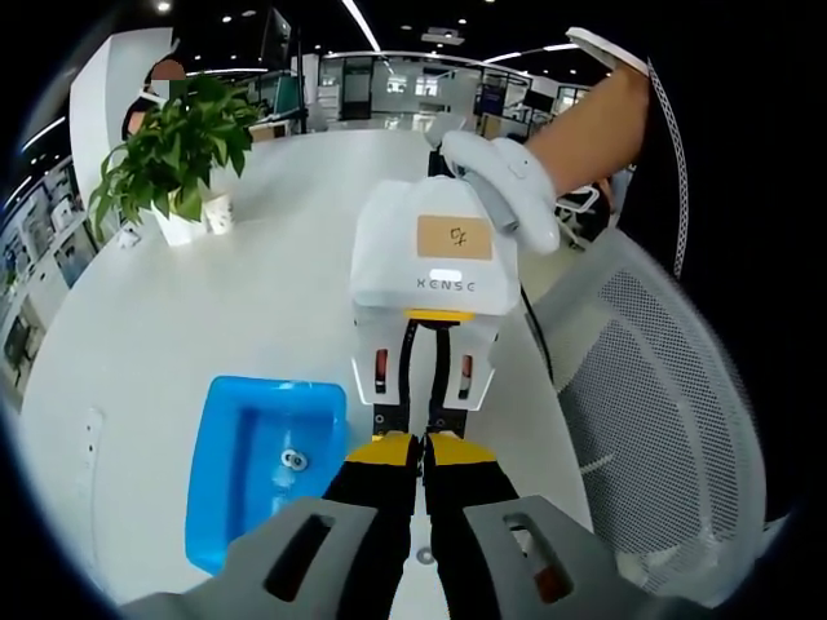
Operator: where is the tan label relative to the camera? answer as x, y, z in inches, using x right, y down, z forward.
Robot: (0.3, -1.0, 3.5)
